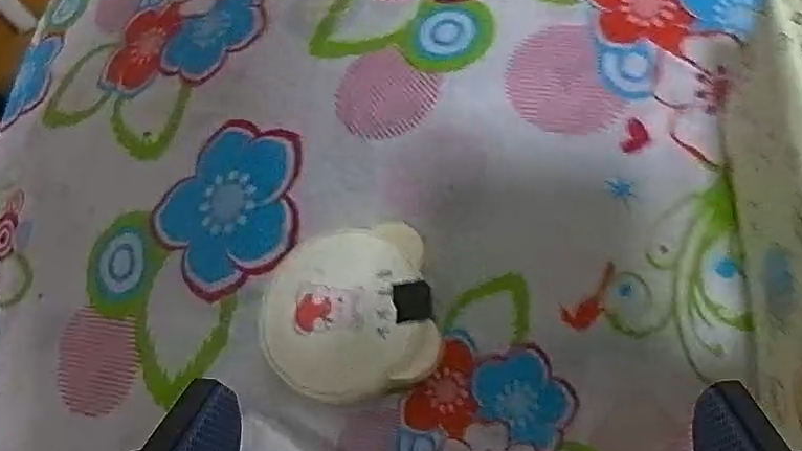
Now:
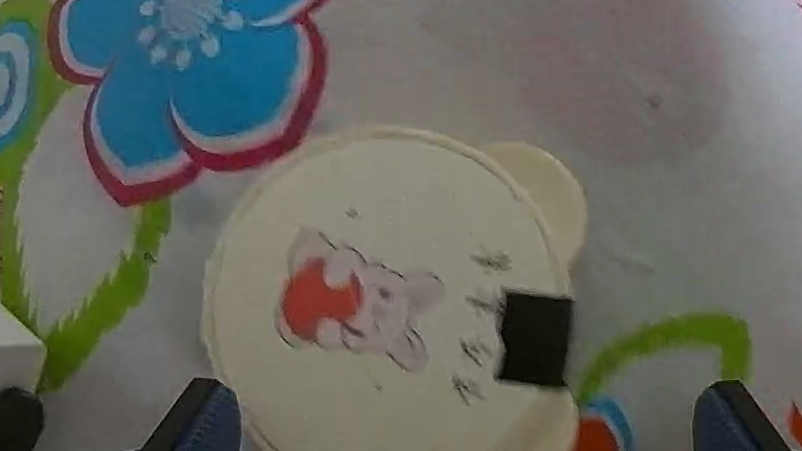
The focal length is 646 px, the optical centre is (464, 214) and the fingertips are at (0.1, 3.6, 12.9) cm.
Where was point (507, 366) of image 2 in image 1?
[399, 317]
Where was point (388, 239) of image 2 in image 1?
[338, 277]
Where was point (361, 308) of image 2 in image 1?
[331, 309]
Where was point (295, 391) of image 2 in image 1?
[307, 355]
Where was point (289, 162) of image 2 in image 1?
[289, 259]
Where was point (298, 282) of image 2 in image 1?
[301, 306]
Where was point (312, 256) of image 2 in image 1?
[306, 294]
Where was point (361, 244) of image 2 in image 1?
[326, 282]
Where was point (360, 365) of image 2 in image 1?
[334, 335]
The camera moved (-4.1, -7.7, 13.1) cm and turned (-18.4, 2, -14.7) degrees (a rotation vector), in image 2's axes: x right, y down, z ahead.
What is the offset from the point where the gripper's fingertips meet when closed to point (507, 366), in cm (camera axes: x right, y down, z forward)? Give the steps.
Match in image 1: (399, 317)
Lens distortion: small
Without the rotation = (399, 317) rotated by (18.4, -2, 14.7) degrees = (378, 87)
Disparity in y = 87 - 366 = -279 px
Pixels from centre = 87 - 214 = -127 px
Depth = (focal length * move down - pixels from centre * move ahead) / disparity = (646 * (-7.7) - (-127) * 13.1) / (-279) = (-4974.2 - (-1663.7)) / (-279) = -3310.5 / (-279) = 11.9 cm
Right of the camera = (x - centre x) * depth / focal length = (507 - 464) * 11.9 / 646 = 0.8 cm
Down from the camera = (y - centre y) * depth / focal length = (366 - 214) * 11.9 / 646 = 2.8 cm
From the fingertips = (right, down, depth) - fingertips = (0.8, 2.8, 11.9) - (0.1, 3.6, 12.9) = (0.7, -0.8, -1.0) cm
Between the fingers? maybe
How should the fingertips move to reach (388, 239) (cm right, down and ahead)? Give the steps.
Match in image 1: (338, 277)
Lens distortion: small
Without the rotation = (338, 277) rotated by (18.4, -2, 14.7) degrees = (325, 30)
Disparity in y = 30 - 239 = -209 px
Pixels from centre = 30 - 214 = -184 px
Depth = (focal length * move down - pixels from centre * move ahead) / disparity = (646 * (-7.7) - (-184) * 13.1) / (-209) = (-4974.2 - (-2410.4)) / (-209) = -2563.8 / (-209) = 12.3 cm
Right of the camera = (x - centre x) * depth / focal length = (388 - 464) * 12.3 / 646 = -1.4 cm
Down from the camera = (y - centre y) * depth / focal length = (239 - 214) * 12.3 / 646 = 0.5 cm
From the fingertips = (right, down, depth) - fingertips = (-1.4, 0.5, 12.3) - (0.1, 3.6, 12.9) = (-1.5, -3.1, -0.6) cm
Between the fingers? no
